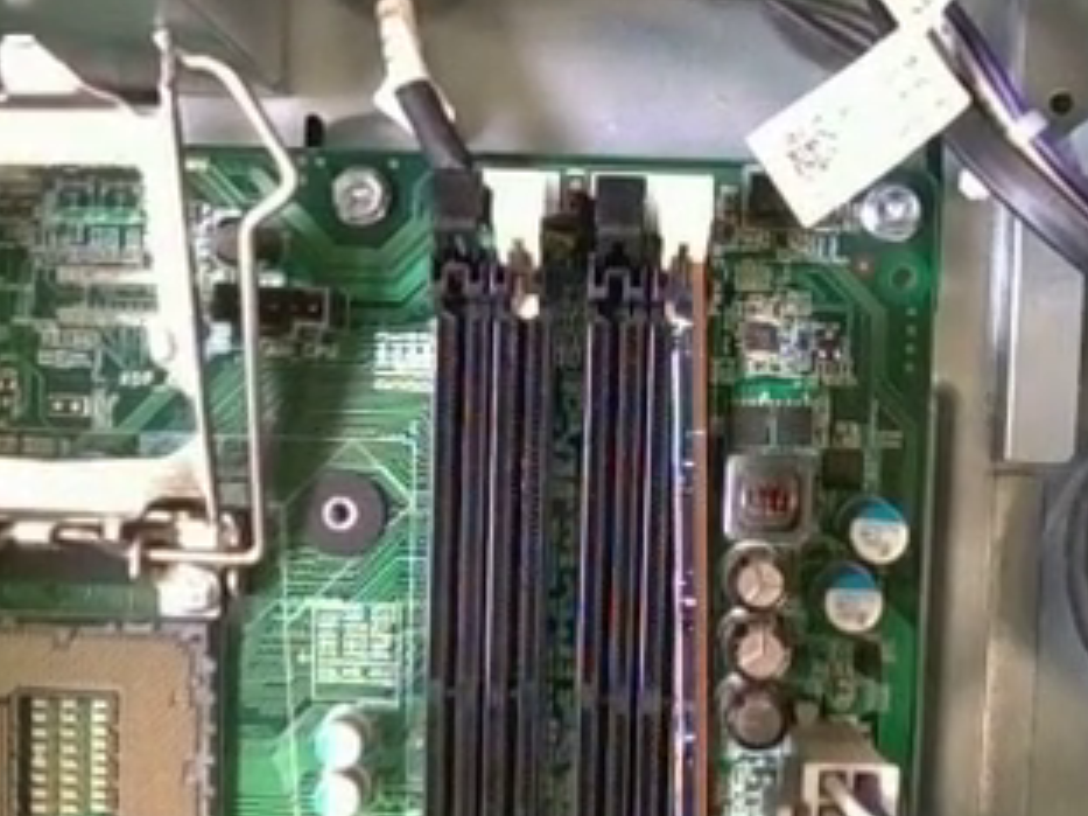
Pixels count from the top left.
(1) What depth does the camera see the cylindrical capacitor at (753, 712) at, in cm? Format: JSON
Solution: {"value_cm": 18.1}
